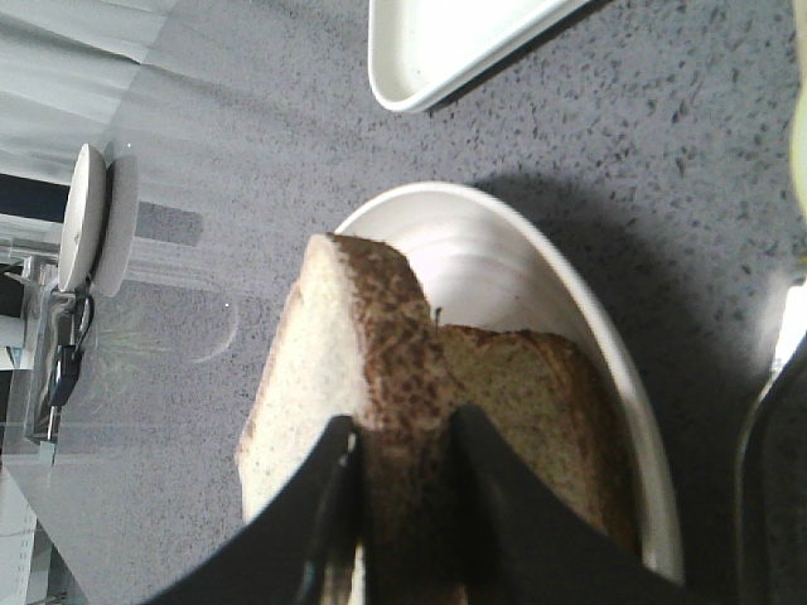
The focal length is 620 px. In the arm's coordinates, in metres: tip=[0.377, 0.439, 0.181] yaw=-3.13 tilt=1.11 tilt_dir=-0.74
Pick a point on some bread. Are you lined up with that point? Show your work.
Bread: pixel (534, 383)
Spot straight below the gripper: (571, 460)
Error right in the picture ≈ -0.007 m
Error up in the picture ≈ 0.018 m
Picture right, in the arm's axes = (cos(yaw), sin(yaw)) = (cos(-3.13), sin(-3.13)) = (-1.000, -0.012)
Picture up, in the arm's axes = (-sin(yaw), cos(yaw)) = (0.012, -1.000)
Move = error right * picture right + error up * picture up = -0.007 * (-1.000, -0.012) + 0.018 * (0.012, -1.000) = (0.007, -0.018) m
Target = tip + move = (0.377, 0.439) + (0.007, -0.018) = (0.384, 0.421) m
Length of the move = sqrt(0.007^2 + (-0.018)^2) = 0.019 m
Lined up (within 0.02 m)? 0.019 < 0.02, so yes
